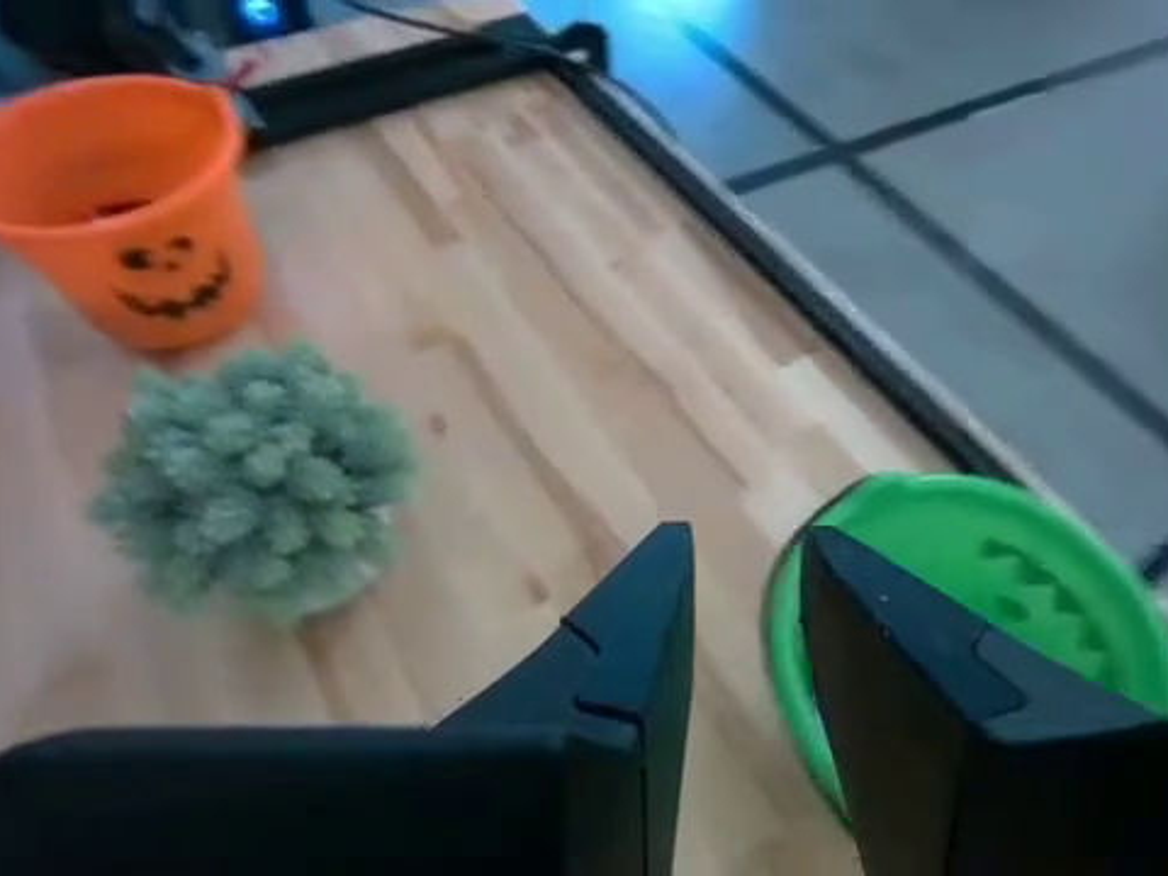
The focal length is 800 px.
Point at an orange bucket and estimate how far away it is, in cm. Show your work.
Position in the image: (88, 171)
Edge pixels: (72, 83), (112, 336)
Span in pixels = √((112 - 72)² + (336 - 83)²) = 256 px
Physical span ≈ 17.2 cm
Distance from the camera = focal length × physical span / span in pixels = 800 × 17.2 / 256 = 53.8 cm
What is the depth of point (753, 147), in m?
2.358
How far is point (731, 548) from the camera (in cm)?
51.5
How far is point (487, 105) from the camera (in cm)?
86.9
